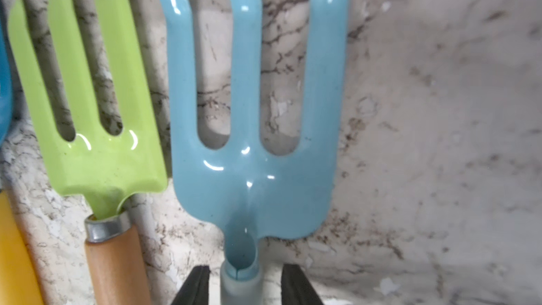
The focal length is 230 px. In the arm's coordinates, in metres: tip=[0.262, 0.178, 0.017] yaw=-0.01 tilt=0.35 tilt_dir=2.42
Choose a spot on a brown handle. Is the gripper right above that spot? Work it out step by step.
Brown handle: at (116, 263)
Spot straight below the gripper: (240, 281)
Gap right in the picture ≈ -0.056 m
Gap up in the picture ≈ -0.001 m
Picture right, in the arm's axes = (cos(yaw), sin(yaw)) = (cos(-0.01), sin(-0.01)) = (1.000, -0.010)
Picture up, in the arm's axes = (-sin(yaw), cos(yaw)) = (0.010, 1.000)
Move = gap right × picture right + gap up × picture up = -0.056 × (1.000, -0.010) + (-0.001) × (0.010, 1.000) = (-0.056, 0.000) m
New position = tip + move = (0.262, 0.178) + (-0.056, 0.000) = (0.206, 0.178) m
Distance to move = √((-0.056)² + 0.000²) = 0.056 m
Lined up (within 0.02 m)? 0.056 ≥ 0.02, so no
